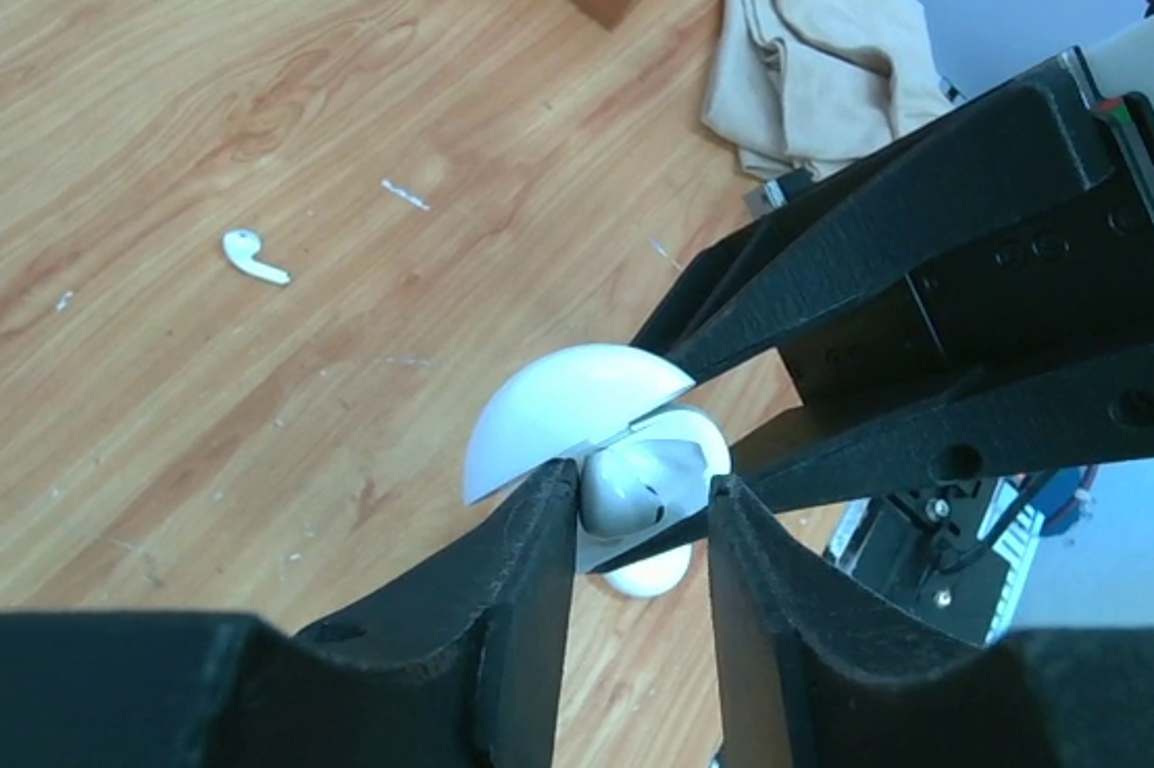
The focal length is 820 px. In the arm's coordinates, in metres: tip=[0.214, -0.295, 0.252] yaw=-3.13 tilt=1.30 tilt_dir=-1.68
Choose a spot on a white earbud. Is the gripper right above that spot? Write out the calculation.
White earbud: pixel (240, 242)
Spot straight below the gripper: (631, 483)
Error right in the picture ≈ -0.104 m
Error up in the picture ≈ 0.156 m
Picture right, in the arm's axes = (cos(yaw), sin(yaw)) = (cos(-3.13), sin(-3.13)) = (-1.000, -0.012)
Picture up, in the arm's axes = (-sin(yaw), cos(yaw)) = (0.012, -1.000)
Move = error right × picture right + error up × picture up = -0.104 × (-1.000, -0.012) + 0.156 × (0.012, -1.000) = (0.106, -0.155) m
Goal = tip + move = (0.214, -0.295) + (0.106, -0.155) = (0.320, -0.450) m
Length of the move = √(0.106² + (-0.155)²) = 0.188 m
Lined up (within 0.02 m)? 0.188 ≥ 0.02, so no
